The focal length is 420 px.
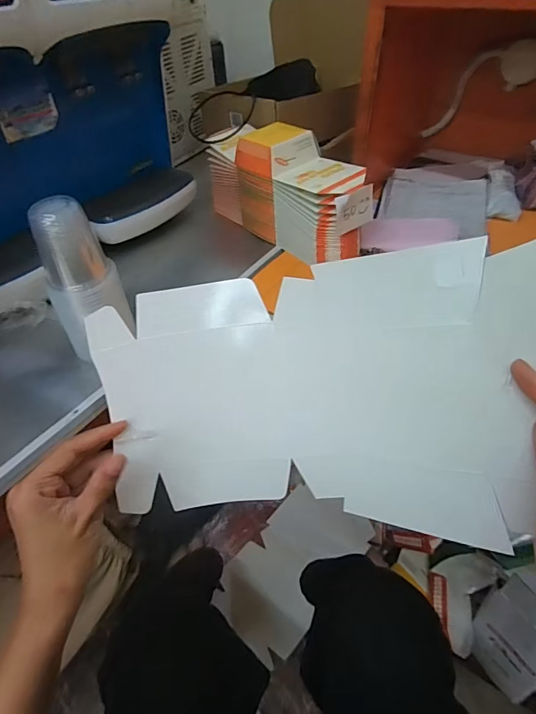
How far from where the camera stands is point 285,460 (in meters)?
0.335

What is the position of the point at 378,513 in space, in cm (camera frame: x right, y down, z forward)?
(7.6, 10.8, 30.7)

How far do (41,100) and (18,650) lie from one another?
28.59 inches

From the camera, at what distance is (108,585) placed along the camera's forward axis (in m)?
0.705

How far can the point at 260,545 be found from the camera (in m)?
0.876

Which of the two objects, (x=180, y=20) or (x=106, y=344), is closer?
(x=106, y=344)

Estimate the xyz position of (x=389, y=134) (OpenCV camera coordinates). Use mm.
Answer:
(259, -479, 881)

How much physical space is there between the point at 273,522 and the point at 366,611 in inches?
17.02

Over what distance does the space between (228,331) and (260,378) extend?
0.045 meters

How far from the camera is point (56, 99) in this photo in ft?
2.128

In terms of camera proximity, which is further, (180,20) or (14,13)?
(180,20)

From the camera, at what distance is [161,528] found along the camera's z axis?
0.851 meters

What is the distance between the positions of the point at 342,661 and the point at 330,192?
1.908 feet

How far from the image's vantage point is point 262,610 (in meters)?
0.810

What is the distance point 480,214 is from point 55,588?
2.885ft

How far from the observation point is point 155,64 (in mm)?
732

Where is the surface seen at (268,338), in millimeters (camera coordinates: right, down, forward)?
(-1, -15, 319)

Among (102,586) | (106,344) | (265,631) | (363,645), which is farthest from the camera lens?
(265,631)

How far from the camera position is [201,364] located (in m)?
0.332

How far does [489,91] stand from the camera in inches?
36.60

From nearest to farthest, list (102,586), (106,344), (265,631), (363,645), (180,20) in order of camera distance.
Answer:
(106,344)
(363,645)
(102,586)
(265,631)
(180,20)

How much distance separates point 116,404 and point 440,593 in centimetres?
83.4

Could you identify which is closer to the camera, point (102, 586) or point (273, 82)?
point (102, 586)
